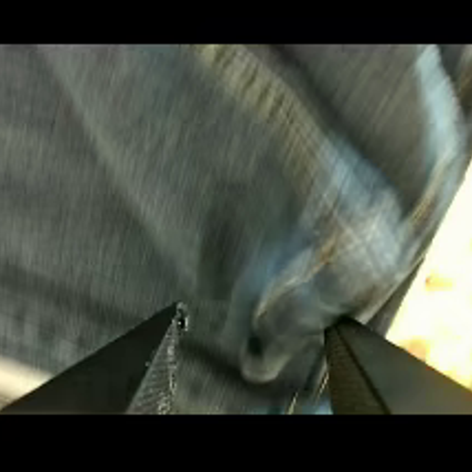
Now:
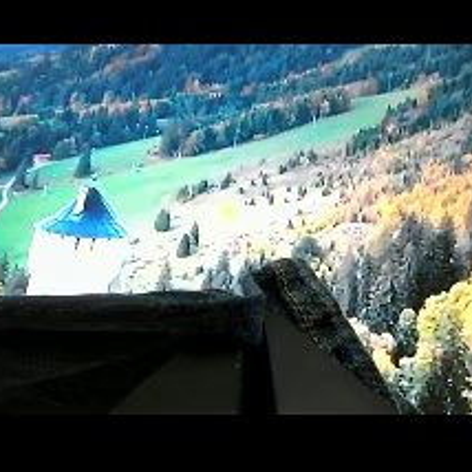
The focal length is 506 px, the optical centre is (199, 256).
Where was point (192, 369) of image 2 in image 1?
on the gripper
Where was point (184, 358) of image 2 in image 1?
on the gripper
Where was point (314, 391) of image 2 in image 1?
on the gripper
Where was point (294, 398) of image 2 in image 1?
on the gripper
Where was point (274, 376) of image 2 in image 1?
on the gripper
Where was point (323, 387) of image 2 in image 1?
on the gripper
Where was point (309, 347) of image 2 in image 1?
on the gripper
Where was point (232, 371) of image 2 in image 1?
on the gripper
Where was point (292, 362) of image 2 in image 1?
on the gripper
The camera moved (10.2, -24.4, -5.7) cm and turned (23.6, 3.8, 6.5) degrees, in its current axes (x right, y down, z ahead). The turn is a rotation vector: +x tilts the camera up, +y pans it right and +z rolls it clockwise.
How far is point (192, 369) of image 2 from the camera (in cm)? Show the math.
In image 1: it moves with the camera, so can't triangulate
Estimated depth ≈ 11.5 cm
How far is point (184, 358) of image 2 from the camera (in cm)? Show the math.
In image 1: it moves with the camera, so can't triangulate
Estimated depth ≈ 12.1 cm
